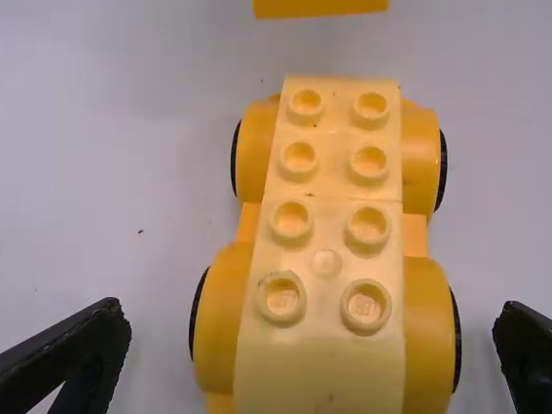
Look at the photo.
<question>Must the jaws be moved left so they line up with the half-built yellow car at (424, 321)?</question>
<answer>no</answer>
